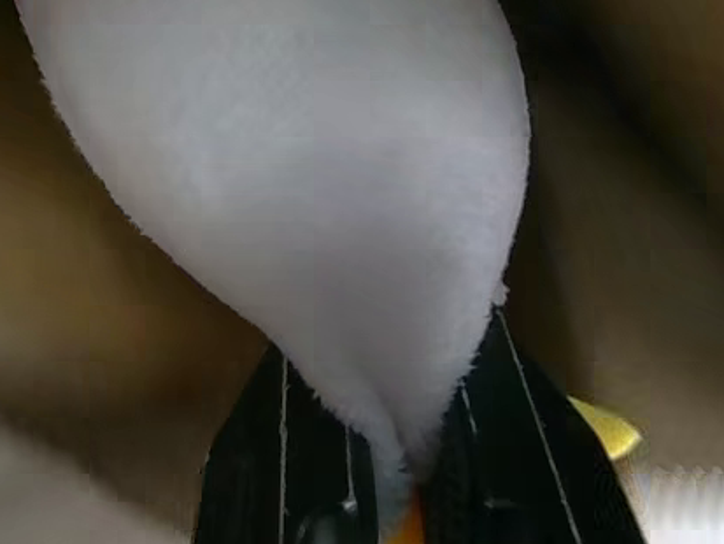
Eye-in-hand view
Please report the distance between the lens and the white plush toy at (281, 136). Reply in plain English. Looks like 58 mm.
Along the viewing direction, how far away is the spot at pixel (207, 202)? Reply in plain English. About 60 mm from the camera.
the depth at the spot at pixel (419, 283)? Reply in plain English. About 62 mm from the camera.
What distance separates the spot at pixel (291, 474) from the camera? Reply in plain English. The spot at pixel (291, 474) sits about 61 mm away.
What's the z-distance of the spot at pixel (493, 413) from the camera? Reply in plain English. Approximately 65 mm.
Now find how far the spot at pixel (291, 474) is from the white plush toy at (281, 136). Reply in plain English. Approximately 30 mm.
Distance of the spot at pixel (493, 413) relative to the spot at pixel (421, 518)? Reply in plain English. roughly 15 mm
